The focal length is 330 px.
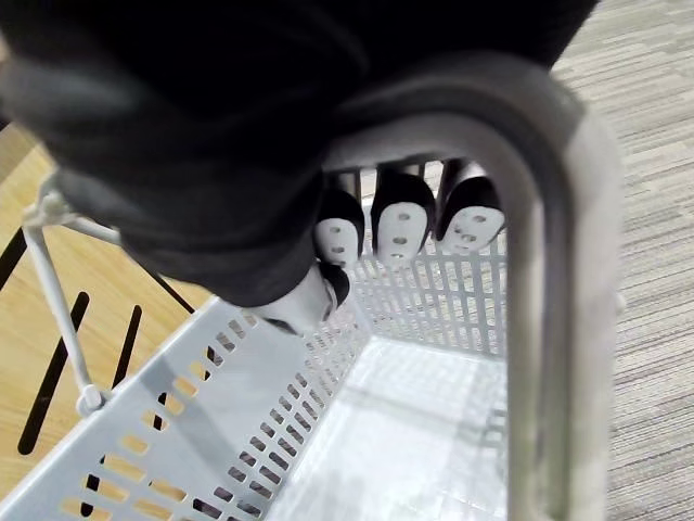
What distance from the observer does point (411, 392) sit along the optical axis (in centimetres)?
34.6

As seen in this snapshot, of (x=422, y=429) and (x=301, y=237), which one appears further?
(x=422, y=429)

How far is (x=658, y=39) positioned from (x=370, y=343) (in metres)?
1.549

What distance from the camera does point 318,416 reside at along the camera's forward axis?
0.341 m

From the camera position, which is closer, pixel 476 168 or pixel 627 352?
pixel 476 168

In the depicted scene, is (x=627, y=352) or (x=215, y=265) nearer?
(x=215, y=265)

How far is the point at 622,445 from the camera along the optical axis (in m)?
0.426

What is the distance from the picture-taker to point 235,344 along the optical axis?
25.0cm

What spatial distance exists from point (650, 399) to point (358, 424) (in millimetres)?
430

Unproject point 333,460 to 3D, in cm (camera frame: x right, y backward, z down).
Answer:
(-0.4, -32.2, 18.3)

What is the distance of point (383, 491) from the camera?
29.4cm

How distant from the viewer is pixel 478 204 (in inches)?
3.53

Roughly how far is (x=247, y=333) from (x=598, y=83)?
1.348 m

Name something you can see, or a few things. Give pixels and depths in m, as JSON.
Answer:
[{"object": "dark ribbed cover", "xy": [205, 131], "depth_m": 0.050}]

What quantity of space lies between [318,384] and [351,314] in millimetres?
83

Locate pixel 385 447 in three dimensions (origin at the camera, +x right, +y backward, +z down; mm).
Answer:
(46, -317, 168)

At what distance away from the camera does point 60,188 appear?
61 millimetres

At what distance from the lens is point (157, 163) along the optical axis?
0.052 meters
